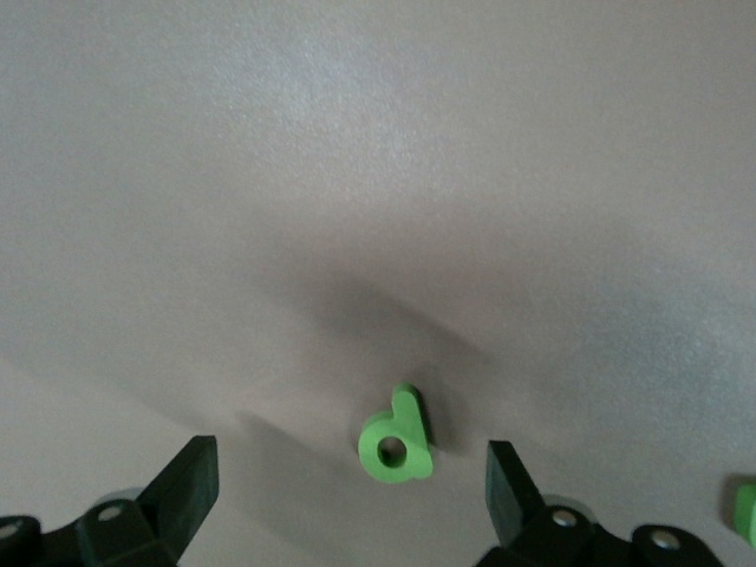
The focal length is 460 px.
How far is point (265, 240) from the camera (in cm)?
15.5
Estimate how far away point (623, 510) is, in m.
0.16
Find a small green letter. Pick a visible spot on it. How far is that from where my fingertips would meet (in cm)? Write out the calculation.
Where the fingertips would meet: at (352, 461), depth ≈ 16.4 cm
Small green letter: at (403, 424), depth ≈ 15.4 cm
Ahead = object depth - fingertip depth = 15.4 - 16.4 = -1.0 cm
Right of the fingertips ≈ 1.8 cm
Down from the fingertips ≈ -1.6 cm
Straight-line distance = sqrt(ahead^2 + right^2 + down^2) = sqrt((-1.0)^2 + 1.8^2 + (-1.6)^2) = 2.6 cm
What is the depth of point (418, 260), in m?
0.15
